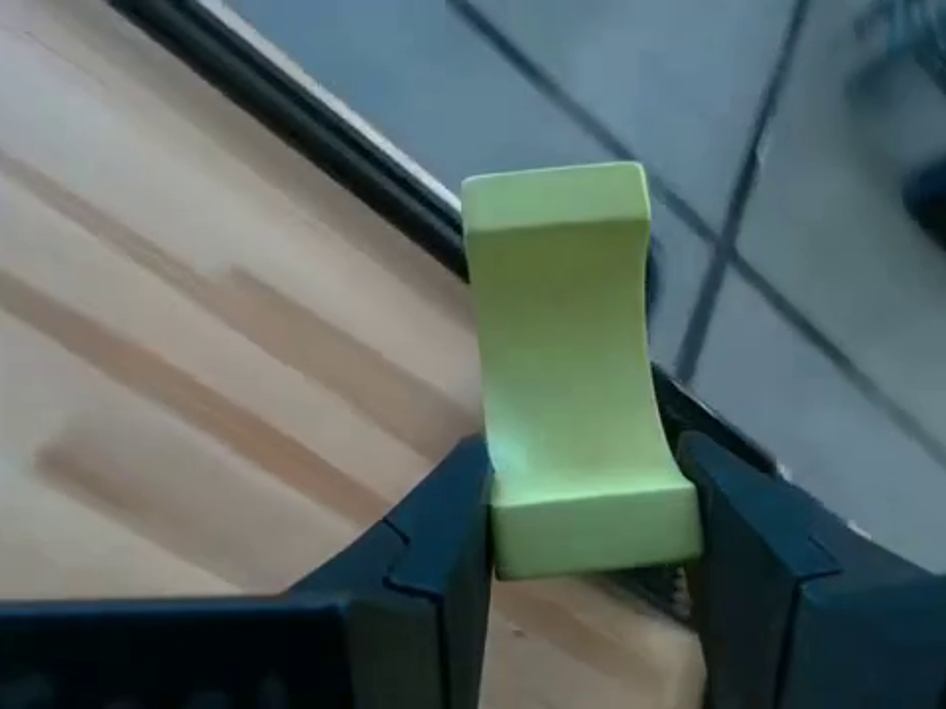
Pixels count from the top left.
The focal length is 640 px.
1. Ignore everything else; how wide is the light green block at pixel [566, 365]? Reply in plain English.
Looks like 1.1 inches.
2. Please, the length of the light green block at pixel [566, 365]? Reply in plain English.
Around 2.4 inches, longest side.
